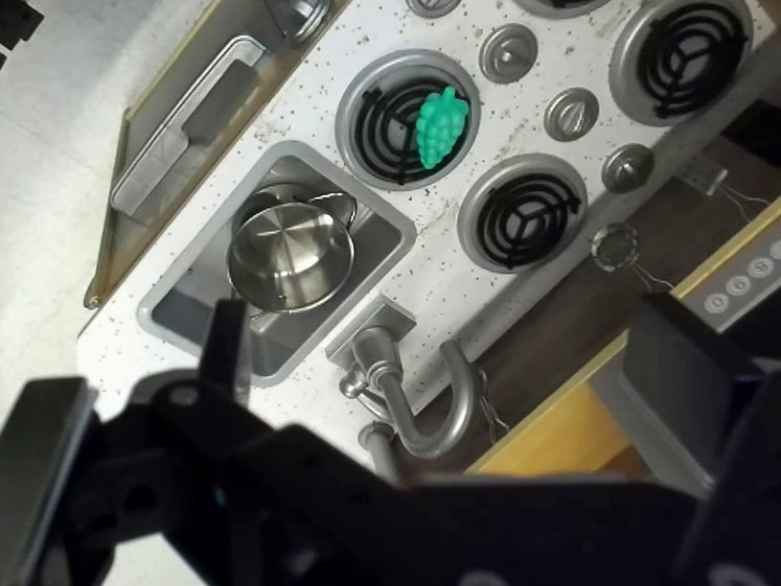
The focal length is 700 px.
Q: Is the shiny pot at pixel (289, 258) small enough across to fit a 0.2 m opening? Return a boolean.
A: True
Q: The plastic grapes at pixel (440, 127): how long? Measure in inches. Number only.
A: 3.1
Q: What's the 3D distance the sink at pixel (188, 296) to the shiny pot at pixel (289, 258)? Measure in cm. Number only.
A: 11.2
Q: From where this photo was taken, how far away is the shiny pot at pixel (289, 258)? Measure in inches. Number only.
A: 28.4
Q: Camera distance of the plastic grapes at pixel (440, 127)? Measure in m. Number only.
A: 0.633
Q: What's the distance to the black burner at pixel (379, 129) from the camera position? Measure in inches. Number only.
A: 24.9
